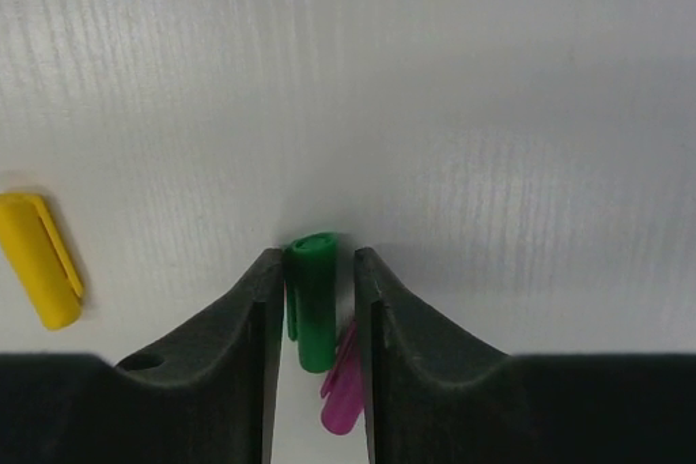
Estimate the actual length of the yellow cap at [19, 219]. Give it in centimetres. -> 4.1 cm
check: width of the yellow cap at [19, 219] < 3 cm? -> yep
Depth to the purple cap at [343, 387], please. Give it in centimetres. -> 15.8 cm
